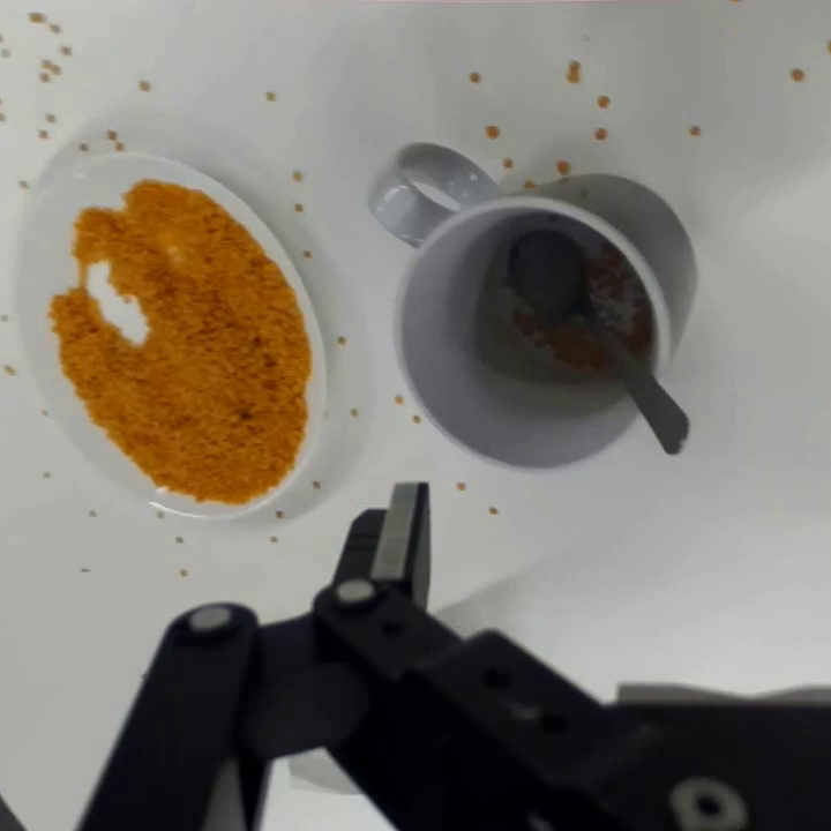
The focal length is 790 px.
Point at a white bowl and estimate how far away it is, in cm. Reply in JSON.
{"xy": [84, 186], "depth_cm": 38.6}
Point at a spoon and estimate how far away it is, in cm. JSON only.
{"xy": [546, 257], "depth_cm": 31.6}
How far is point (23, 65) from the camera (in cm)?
38.9
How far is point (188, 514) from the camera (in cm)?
43.1
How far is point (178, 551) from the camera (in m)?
0.468
